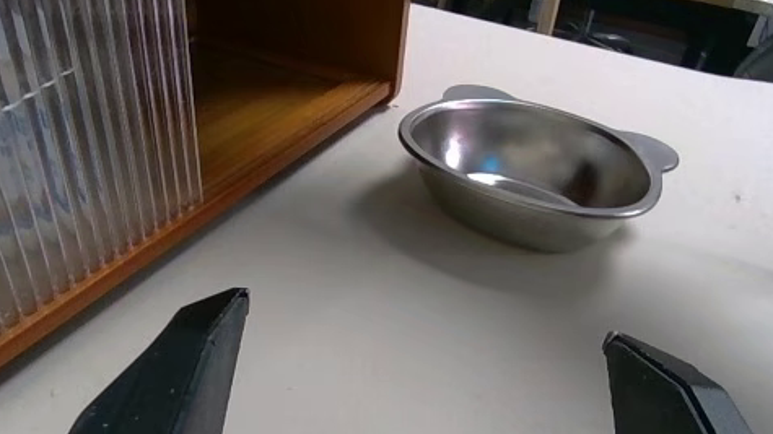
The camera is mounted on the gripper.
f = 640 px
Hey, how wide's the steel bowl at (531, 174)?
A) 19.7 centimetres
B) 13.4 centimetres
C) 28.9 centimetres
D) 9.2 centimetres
B) 13.4 centimetres
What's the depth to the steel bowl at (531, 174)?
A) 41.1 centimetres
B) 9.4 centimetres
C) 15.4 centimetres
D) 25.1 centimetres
A) 41.1 centimetres
